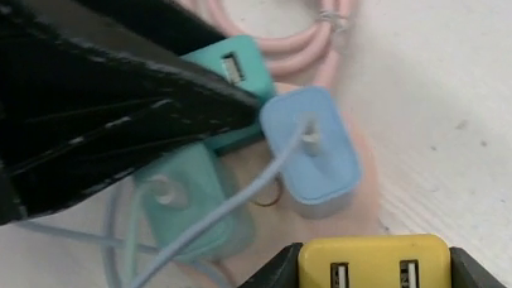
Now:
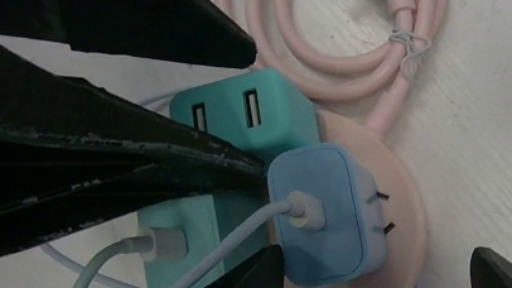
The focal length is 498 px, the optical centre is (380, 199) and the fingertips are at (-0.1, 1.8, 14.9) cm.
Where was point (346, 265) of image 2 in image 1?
[343, 181]
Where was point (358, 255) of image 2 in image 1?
[352, 171]
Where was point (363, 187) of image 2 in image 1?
[344, 122]
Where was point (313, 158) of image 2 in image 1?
[304, 97]
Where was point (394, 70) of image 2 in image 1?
[325, 44]
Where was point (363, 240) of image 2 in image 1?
[355, 159]
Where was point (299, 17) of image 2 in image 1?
[228, 6]
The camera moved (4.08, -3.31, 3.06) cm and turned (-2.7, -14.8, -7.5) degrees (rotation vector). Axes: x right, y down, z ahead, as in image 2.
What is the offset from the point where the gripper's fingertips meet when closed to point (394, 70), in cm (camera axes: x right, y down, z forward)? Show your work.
Match in image 1: (325, 44)
Lens distortion: small
Corrected for the turn = (325, 44) rotated by (2.7, 14.8, 7.5) degrees = (477, 19)
Parallax in x = 477 - 394 = 83 px
Pixels from centre = 477 - 380 = 97 px
Depth = (focal length · move right - pixels from centre · move ahead) / parallax = (498 · 4.08 - 97 · 3.06) / 83 = (2031.84 - 296.82) / 83 = 1735.02 / 83 = 20.9 cm
Right of the camera = (x - centre x) · depth / focal length = (394 - 380) · 20.9 / 498 = 0.6 cm
Down from the camera = (y - centre y) · depth / focal length = (70 - 199) · 20.9 / 498 = -5.4 cm
Offset = (right, down, depth) - fingertips = (0.6, -5.4, 20.9) - (-0.1, 1.8, 14.9) = (0.7, -7.2, 6.0) cm
Between the fingers? no
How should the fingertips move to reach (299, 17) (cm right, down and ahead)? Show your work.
Match in image 1: (228, 6)
Lens distortion: small
Corrected for the turn = (228, 6) rotated by (2.7, 14.8, 7.5) degrees = (386, -23)
Parallax in x = 386 - 299 = 87 px
Pixels from centre = 386 - 380 = 6 px
Depth = (focal length · move right - pixels from centre · move ahead) / parallax = (498 · 4.08 - 6 · 3.06) / 87 = (2031.84 - 18.36) / 87 = 2013.48 / 87 = 23.1 cm
Right of the camera = (x - centre x) · depth / focal length = (299 - 380) · 23.1 / 498 = -3.8 cm
Down from the camera = (y - centre y) · depth / focal length = (17 - 199) · 23.1 / 498 = -8.4 cm
Offset = (right, down, depth) - fingertips = (-3.8, -8.4, 23.1) - (-0.1, 1.8, 14.9) = (-3.7, -10.2, 8.2) cm
Between the fingers? no
